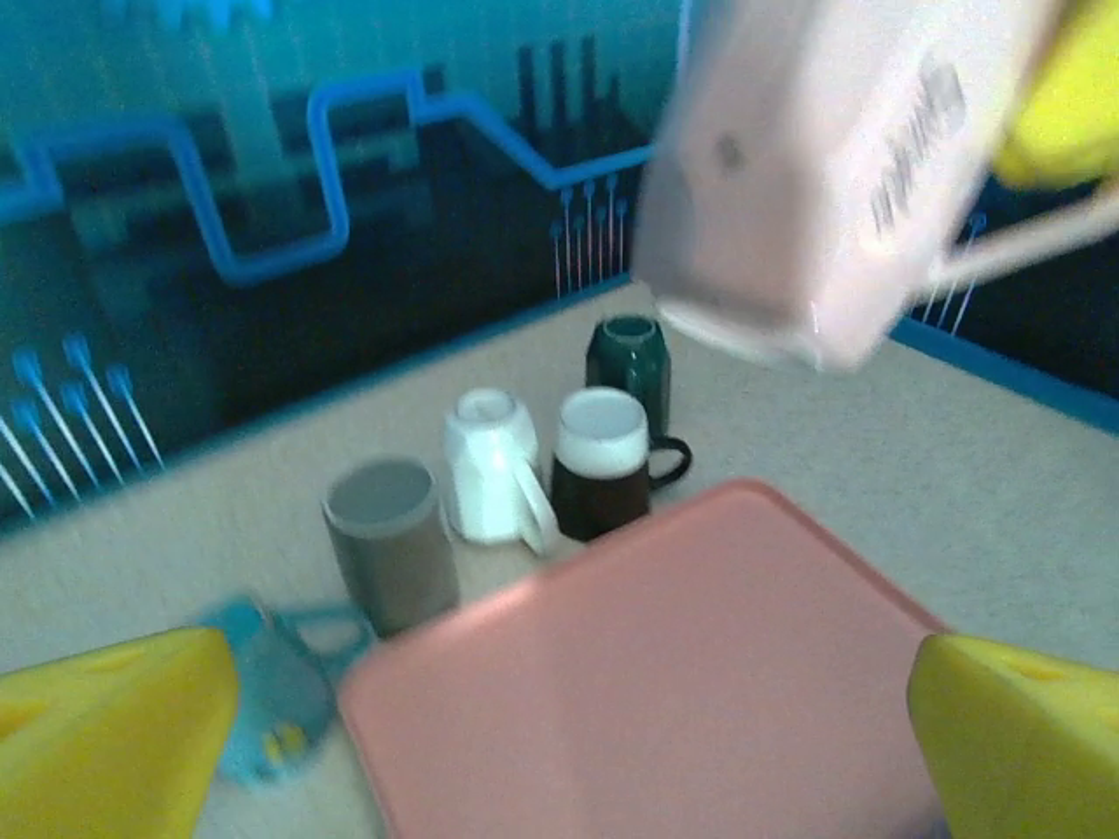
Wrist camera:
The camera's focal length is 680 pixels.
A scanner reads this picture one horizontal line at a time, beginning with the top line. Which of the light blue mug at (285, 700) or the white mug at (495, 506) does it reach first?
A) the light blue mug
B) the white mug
B

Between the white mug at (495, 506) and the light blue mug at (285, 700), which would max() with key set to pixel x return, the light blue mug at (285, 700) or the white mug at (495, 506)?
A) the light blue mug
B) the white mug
B

